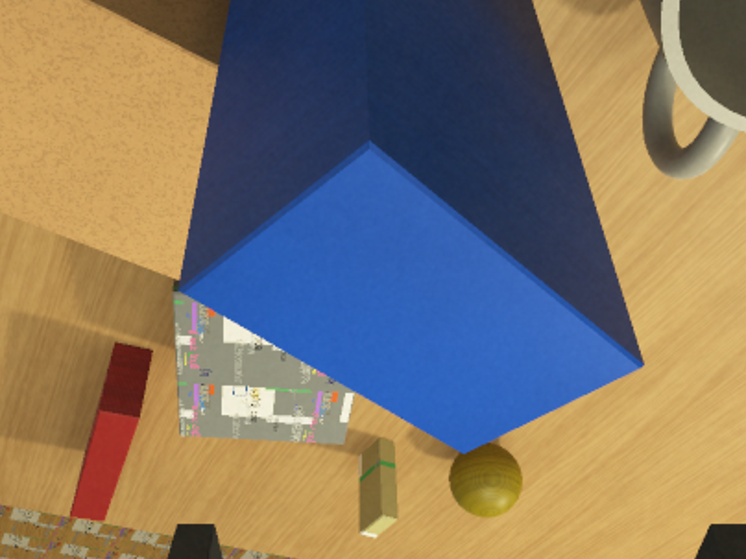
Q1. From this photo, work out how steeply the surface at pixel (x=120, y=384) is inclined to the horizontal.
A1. 90°.

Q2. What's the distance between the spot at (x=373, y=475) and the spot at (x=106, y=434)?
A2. 15.5 cm.

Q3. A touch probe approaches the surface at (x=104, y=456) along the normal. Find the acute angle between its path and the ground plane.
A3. 90°.

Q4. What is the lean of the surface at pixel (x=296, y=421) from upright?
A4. 90°.

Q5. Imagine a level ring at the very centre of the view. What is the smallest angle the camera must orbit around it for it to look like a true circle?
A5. 47°.

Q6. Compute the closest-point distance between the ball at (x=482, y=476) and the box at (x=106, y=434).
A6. 18.2 cm.

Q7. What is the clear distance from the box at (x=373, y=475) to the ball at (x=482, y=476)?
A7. 3.3 cm.

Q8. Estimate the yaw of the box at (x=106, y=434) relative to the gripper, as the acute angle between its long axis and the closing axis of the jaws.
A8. 68°.

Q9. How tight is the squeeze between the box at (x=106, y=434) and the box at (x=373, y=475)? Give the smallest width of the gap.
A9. 13.6 cm.

